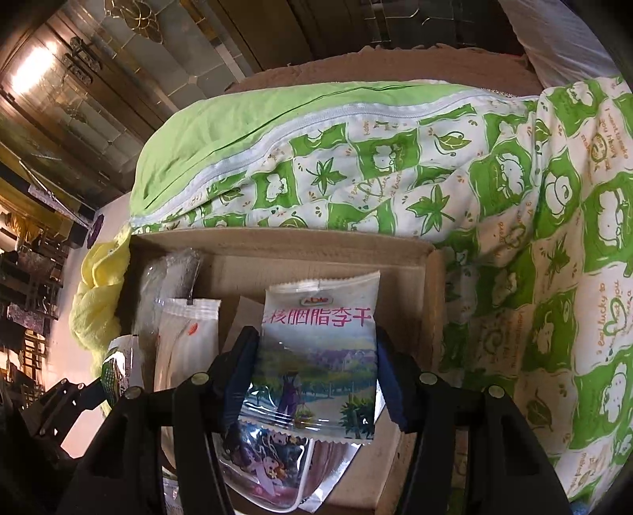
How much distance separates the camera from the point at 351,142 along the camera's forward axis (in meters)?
0.145

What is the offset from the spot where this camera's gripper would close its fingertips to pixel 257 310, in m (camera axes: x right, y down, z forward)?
(-0.039, -0.008, 0.030)

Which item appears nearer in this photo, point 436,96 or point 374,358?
point 374,358

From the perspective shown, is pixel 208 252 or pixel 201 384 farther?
pixel 208 252

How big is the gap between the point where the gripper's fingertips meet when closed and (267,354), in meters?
0.032

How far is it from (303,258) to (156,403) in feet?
0.408

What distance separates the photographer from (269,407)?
0.317ft

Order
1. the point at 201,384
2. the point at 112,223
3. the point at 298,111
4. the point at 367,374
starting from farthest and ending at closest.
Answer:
the point at 112,223 → the point at 298,111 → the point at 367,374 → the point at 201,384

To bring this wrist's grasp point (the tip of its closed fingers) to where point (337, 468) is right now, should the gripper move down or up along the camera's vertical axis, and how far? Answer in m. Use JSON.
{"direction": "down", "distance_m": 0.098}

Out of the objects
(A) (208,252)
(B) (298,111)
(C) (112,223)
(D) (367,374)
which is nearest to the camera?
(D) (367,374)

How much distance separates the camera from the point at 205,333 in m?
0.120

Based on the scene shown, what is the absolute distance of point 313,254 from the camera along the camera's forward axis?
0.509 ft

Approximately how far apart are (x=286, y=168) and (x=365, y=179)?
63mm

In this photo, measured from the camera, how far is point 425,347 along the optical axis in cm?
11.2

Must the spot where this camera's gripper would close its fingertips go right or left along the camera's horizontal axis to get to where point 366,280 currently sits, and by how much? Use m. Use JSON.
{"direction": "right", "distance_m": 0.027}

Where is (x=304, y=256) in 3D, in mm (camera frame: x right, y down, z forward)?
(-6, -7, 160)

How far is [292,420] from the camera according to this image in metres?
0.091

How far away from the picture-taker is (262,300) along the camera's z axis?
166 mm

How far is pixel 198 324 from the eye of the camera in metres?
0.124

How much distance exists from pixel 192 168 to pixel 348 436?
25.4 centimetres

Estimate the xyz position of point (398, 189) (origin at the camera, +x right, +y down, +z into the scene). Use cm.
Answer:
(5.1, -4.7, 13.6)

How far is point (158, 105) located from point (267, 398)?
1210 millimetres

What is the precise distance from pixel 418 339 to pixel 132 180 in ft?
5.983

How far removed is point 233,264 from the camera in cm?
18.1

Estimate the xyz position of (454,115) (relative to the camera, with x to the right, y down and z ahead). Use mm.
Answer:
(94, -102, 120)

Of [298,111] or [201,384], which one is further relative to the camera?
[298,111]

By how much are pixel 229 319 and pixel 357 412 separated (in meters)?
0.116
